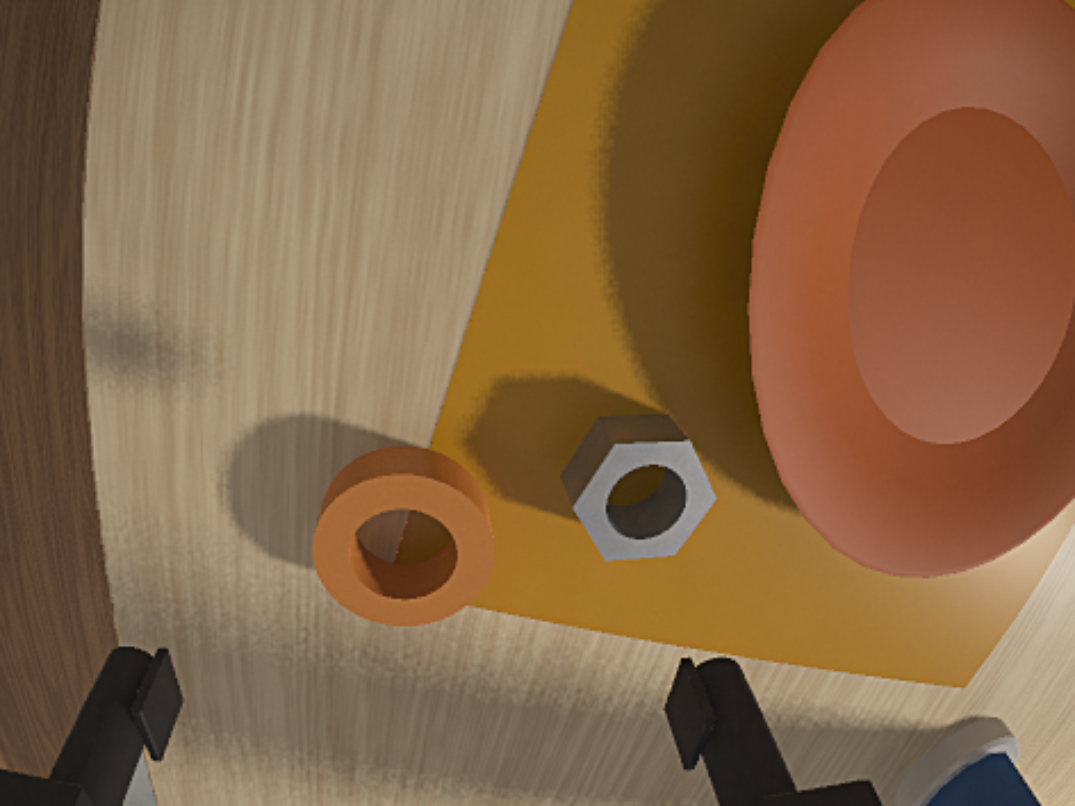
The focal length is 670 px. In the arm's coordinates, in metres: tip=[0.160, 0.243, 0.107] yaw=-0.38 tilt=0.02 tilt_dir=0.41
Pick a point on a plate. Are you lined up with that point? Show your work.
Plate: pixel (955, 272)
Spot straight below the gripper: (423, 496)
Error right in the image ≈ 0.174 m
Error up in the image ≈ 0.088 m
Image right, in the arm's axes = (cos(yaw), sin(yaw)) = (cos(-0.38), sin(-0.38)) = (0.929, -0.371)
Image up, in the arm's axes = (-sin(yaw), cos(yaw)) = (0.371, 0.929)
Move = error right × image right + error up × image up = 0.174 × (0.929, -0.371) + 0.088 × (0.371, 0.929) = (0.194, 0.017) m
Target = tip + move = (0.160, 0.243) + (0.194, 0.017) = (0.354, 0.260) m
Length of the move = √(0.194² + 0.017²) = 0.195 m
Lined up (within 0.02 m)? 0.195 ≥ 0.02, so no
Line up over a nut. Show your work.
Nut: pixel (657, 511)
Spot straight below the gripper: (423, 496)
Error right in the image ≈ 0.073 m
Error up in the image ≈ 0.000 m
Image right, in the arm's axes = (cos(yaw), sin(yaw)) = (cos(-0.38), sin(-0.38)) = (0.929, -0.371)
Image up, in the arm's axes = (-sin(yaw), cos(yaw)) = (0.371, 0.929)
Move = error right × image right + error up × image up = 0.073 × (0.929, -0.371) + 0.000 × (0.371, 0.929) = (0.068, -0.027) m
Target = tip + move = (0.160, 0.243) + (0.068, -0.027) = (0.228, 0.216) m
Length of the move = √(0.068² + (-0.027)²) = 0.073 m
Already lined up (within 0.02 m)? 0.073 ≥ 0.02, so no
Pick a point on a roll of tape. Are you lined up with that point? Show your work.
Roll of tape: pixel (395, 581)
Spot straight below the gripper: (423, 496)
Error right in the image ≈ -0.008 m
Error up in the image ≈ -0.026 m
Image right, in the arm's axes = (cos(yaw), sin(yaw)) = (cos(-0.38), sin(-0.38)) = (0.929, -0.371)
Image up, in the arm's axes = (-sin(yaw), cos(yaw)) = (0.371, 0.929)
Move = error right × image right + error up × image up = -0.008 × (0.929, -0.371) + (-0.026) × (0.371, 0.929) = (-0.017, -0.021) m
Target = tip + move = (0.160, 0.243) + (-0.017, -0.021) = (0.143, 0.222) m
Length of the move = √((-0.017)² + (-0.021)²) = 0.027 m
Lined up (within 0.02 m)? 0.027 ≥ 0.02, so no
